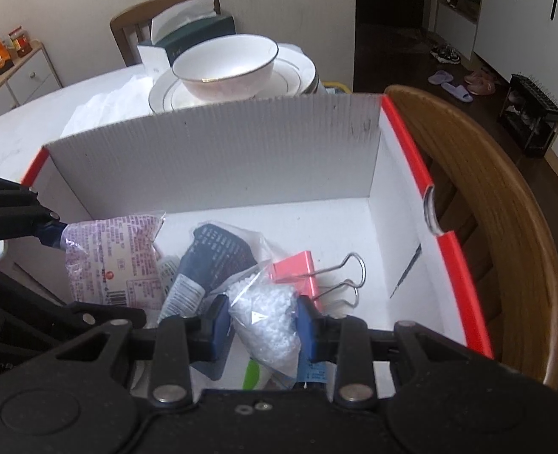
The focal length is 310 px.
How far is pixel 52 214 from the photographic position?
17.2cm

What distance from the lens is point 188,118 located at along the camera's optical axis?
0.697 feet

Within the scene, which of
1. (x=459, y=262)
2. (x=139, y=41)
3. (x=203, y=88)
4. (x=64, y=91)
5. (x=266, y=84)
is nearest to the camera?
(x=459, y=262)

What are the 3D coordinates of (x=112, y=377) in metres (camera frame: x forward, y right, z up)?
(0.058, -0.037, -0.034)

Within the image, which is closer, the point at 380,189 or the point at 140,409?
the point at 140,409

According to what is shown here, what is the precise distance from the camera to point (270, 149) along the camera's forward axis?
0.784 feet

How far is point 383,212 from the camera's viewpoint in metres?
0.240

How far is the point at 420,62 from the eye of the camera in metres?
1.982

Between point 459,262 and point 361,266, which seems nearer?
point 459,262

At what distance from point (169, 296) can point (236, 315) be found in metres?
0.046

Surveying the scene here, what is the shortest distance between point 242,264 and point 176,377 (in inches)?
5.70

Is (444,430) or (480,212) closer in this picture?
(444,430)

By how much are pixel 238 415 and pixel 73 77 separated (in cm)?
154.7

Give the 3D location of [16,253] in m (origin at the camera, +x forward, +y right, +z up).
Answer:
(0.173, -0.192, -0.019)

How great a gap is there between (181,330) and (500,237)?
1.034ft

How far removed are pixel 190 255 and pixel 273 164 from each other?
0.105m

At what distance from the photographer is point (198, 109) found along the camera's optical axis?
0.207m

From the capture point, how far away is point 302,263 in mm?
206

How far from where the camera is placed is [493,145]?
27.6 cm

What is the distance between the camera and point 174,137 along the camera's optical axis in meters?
0.224

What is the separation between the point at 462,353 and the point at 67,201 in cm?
30.9

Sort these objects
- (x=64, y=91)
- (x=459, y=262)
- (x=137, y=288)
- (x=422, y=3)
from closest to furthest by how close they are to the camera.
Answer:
(x=459, y=262) → (x=137, y=288) → (x=64, y=91) → (x=422, y=3)

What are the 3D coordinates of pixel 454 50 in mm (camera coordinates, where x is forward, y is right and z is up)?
(2017, 1465, 1442)
